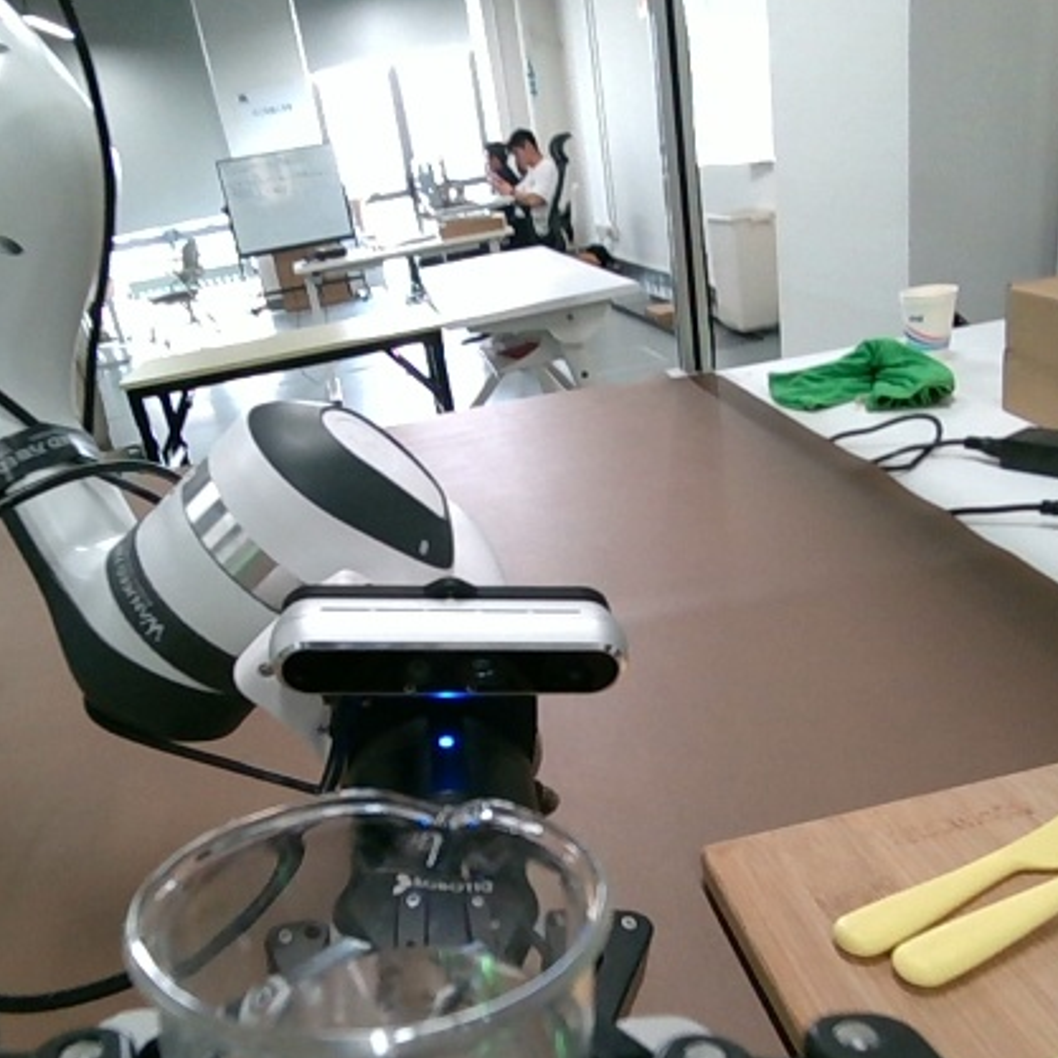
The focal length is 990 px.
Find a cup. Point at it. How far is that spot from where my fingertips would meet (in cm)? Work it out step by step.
Where the fingertips would meet: pixel (426, 963), depth ≈ 16.4 cm
Cup: pixel (366, 1008), depth ≈ 13.6 cm
Forward = object depth - fingertip depth = 13.6 - 16.4 = -2.8 cm
Right of the fingertips ≈ -0.7 cm
Down from the fingertips ≈ -0.4 cm
Straight-line distance = √(forward² + right² + down²) = √((-2.8)² + (-0.7)² + (-0.4)²) = 2.9 cm
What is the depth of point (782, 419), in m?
1.145
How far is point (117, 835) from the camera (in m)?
0.588
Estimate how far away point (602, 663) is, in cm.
32.3
